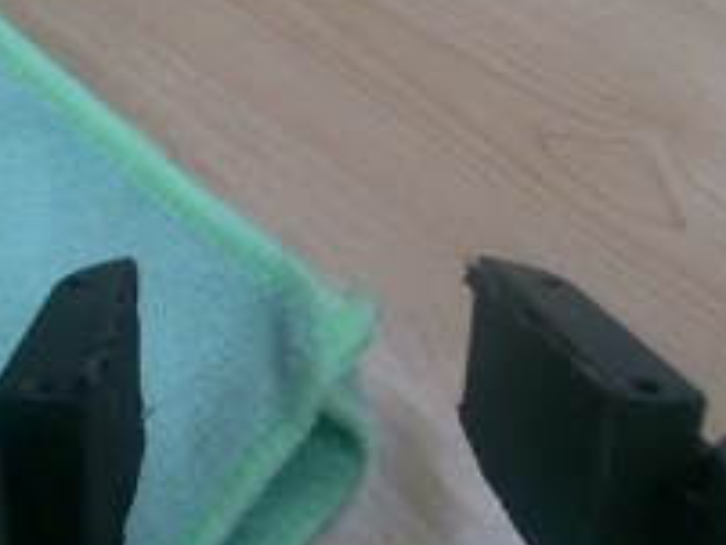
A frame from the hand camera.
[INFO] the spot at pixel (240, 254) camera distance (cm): 13.2
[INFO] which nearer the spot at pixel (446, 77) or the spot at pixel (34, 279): spot at pixel (34, 279)
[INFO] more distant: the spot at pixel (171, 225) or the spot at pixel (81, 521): spot at pixel (171, 225)
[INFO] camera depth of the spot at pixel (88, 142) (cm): 15.0
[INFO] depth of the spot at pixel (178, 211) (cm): 14.1
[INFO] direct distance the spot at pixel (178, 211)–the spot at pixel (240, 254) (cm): 1.8
